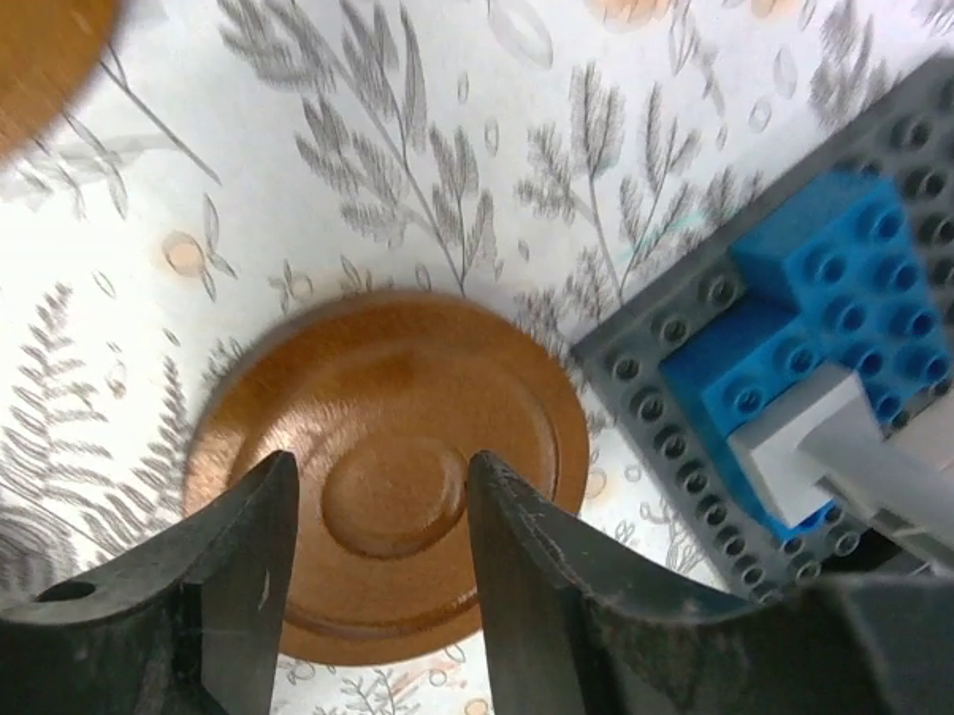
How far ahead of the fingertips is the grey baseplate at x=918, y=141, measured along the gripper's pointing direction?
8 centimetres
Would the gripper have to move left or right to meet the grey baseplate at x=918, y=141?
right
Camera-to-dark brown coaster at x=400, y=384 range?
17 centimetres
